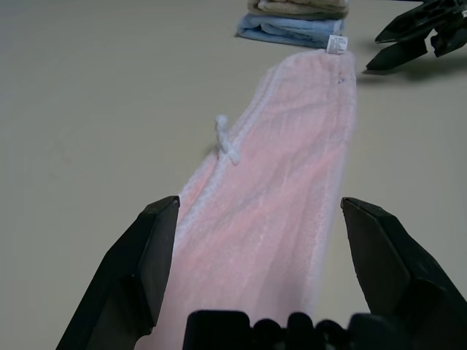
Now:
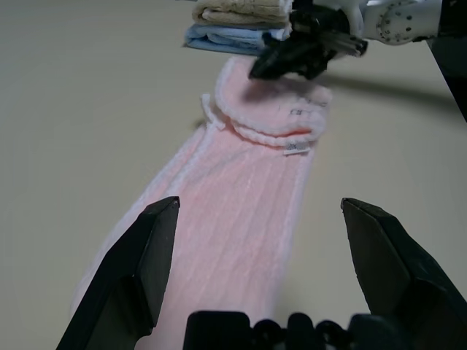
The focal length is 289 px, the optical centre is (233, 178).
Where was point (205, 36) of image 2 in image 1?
[258, 26]
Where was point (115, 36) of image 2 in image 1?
[170, 26]
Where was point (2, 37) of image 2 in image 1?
[70, 27]
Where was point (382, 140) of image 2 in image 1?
[447, 141]
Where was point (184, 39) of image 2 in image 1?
[236, 29]
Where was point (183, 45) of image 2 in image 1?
[235, 35]
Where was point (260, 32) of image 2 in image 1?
[317, 23]
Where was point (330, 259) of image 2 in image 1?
hidden
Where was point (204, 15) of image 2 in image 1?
[260, 5]
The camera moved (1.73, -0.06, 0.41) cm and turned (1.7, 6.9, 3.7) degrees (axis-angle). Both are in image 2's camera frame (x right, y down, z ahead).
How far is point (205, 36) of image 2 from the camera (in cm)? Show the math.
In image 1: (258, 26)
Lens distortion: small
With the camera's turn undone = (258, 26) rotated by (-1.7, -6.9, -3.7) degrees = (214, 37)
Shift in x = 214 − 205 = 9 px, too small to triangulate
Depth ≈ 52.6 cm
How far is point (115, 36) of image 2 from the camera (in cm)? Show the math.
In image 1: (170, 26)
Lens distortion: small
With the camera's turn undone = (170, 26) rotated by (-1.7, -6.9, -3.7) degrees = (124, 37)
Shift in x = 124 − 115 = 9 px, too small to triangulate
Depth ≈ 55.4 cm
